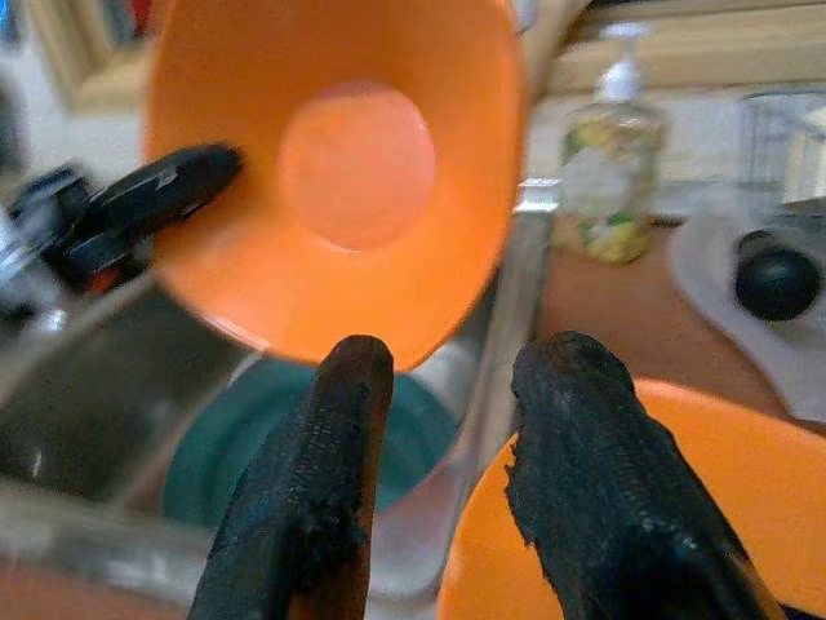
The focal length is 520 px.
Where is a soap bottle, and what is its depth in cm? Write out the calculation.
Location: (614, 136)
Opposite edges: (565, 135), (661, 148)
Span in pixels = sqrt((661 - 565)^2 + (148 - 135)^2) = 97 px
Real span ≈ 7.7 cm
Depth = focal length * real span / span in pixels = 520 * 7.7 / 97 = 41.3 cm
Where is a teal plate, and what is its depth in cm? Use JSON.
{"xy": [225, 438], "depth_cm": 45.9}
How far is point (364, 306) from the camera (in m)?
0.28
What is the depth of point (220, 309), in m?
0.29
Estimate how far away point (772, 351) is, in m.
0.30
